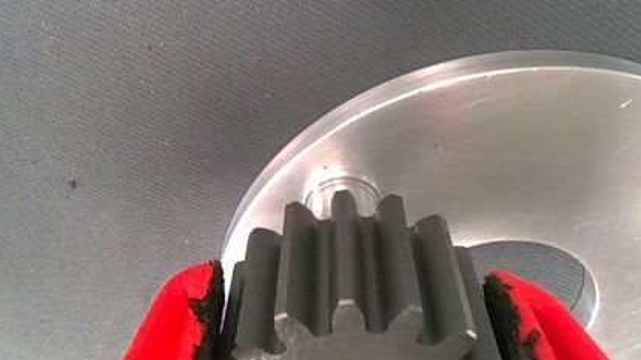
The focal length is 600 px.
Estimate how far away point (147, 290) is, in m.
0.151
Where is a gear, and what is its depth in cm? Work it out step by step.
Pixel: (359, 343)
Endpoints: (222, 343), (492, 334)
Size in pixels = √((492 − 222)² + (343 − 334)²) = 270 px
True size ≈ 3.6 cm
Depth = focal length × true size / size in pixels = 600 × 3.6 / 270 = 8.0 cm
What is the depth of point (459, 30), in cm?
11.3
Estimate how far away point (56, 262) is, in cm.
14.6
